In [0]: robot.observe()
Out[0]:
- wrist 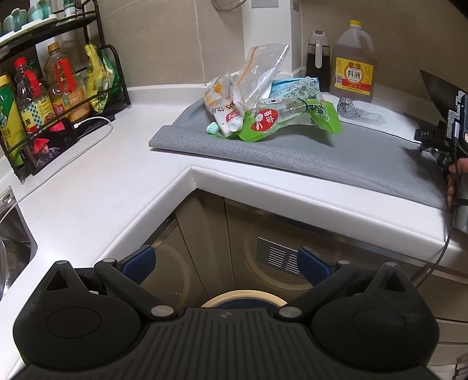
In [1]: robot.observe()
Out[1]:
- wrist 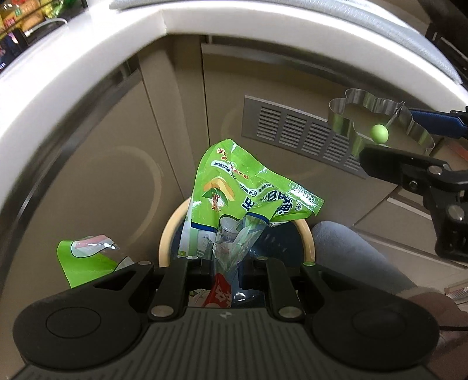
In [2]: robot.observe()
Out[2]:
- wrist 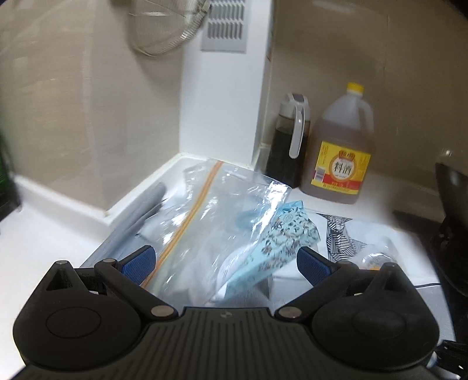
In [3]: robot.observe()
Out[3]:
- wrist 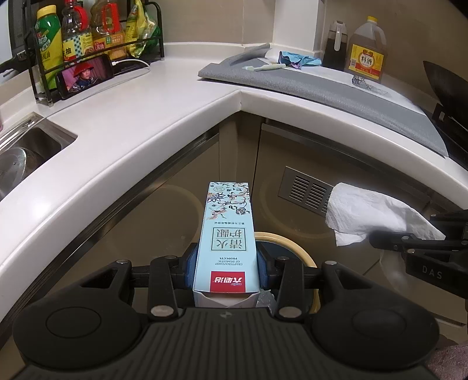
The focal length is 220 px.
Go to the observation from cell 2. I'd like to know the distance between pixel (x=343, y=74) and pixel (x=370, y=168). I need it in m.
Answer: about 0.256 meters
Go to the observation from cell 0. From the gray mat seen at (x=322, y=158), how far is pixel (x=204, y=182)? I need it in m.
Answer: about 0.173 meters
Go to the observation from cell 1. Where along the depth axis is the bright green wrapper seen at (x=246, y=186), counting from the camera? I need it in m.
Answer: about 0.163 meters
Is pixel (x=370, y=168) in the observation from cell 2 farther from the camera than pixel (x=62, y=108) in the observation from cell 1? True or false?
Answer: true
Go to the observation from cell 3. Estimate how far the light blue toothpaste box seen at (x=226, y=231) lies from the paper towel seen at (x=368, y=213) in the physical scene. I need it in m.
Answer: about 0.149 meters
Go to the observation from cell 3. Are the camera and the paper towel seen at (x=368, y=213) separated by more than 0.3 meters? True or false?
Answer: false
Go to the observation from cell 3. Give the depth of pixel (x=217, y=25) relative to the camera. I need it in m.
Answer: about 0.477 meters
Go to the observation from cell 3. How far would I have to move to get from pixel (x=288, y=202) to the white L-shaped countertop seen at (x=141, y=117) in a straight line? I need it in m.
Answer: about 0.353 meters
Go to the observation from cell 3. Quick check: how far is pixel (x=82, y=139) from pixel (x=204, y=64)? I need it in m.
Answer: about 0.428 meters
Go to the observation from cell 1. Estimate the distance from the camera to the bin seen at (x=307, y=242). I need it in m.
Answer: about 0.370 meters
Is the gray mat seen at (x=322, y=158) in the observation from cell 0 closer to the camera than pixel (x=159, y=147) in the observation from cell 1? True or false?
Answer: true
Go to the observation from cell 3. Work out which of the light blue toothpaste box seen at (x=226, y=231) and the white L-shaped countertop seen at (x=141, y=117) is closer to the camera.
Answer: the light blue toothpaste box
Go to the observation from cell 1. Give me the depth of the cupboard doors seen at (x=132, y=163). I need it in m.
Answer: about 0.275 meters
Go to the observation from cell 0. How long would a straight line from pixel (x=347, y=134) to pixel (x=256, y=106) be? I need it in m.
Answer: about 0.180 meters
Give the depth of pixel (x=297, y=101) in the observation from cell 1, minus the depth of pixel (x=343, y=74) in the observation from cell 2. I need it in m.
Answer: -0.130 meters
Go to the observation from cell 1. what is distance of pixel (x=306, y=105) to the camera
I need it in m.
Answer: about 0.271 meters
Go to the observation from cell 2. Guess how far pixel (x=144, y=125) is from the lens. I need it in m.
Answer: about 0.294 meters
